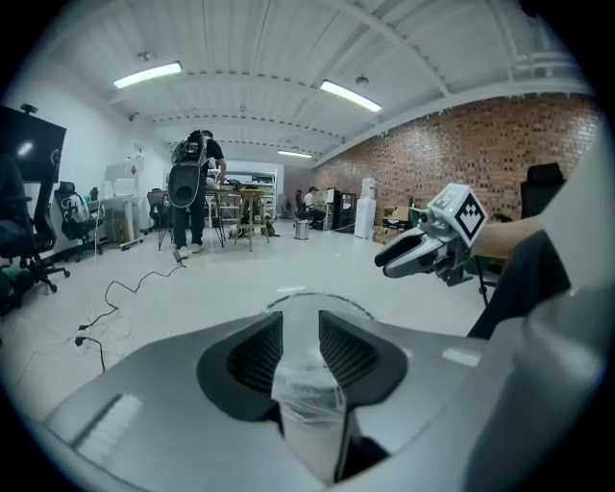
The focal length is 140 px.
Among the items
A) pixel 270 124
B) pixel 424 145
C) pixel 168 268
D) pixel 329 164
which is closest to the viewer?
pixel 168 268

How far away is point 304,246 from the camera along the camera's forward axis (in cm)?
201.7

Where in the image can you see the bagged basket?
[312, 384]

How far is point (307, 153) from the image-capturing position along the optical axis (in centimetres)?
475.3

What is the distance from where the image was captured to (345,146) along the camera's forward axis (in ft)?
12.32

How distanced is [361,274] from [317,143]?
4655 mm

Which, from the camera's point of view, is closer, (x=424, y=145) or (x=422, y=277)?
(x=422, y=277)

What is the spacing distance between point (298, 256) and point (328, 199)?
3.00 m

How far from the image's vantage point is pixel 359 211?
2940mm

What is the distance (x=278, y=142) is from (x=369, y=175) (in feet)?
10.54

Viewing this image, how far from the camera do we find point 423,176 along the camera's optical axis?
76.53 inches

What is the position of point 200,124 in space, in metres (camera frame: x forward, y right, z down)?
(2.556, -2.567, -3.021)

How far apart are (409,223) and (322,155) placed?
4.31 m

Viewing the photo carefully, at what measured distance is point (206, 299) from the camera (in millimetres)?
692

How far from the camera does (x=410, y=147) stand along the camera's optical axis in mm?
2043

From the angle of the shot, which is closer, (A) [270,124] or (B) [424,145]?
(B) [424,145]

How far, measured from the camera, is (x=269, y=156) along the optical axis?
484.8 cm

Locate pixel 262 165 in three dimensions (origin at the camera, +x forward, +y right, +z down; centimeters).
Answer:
(514.6, -154.7, -306.5)
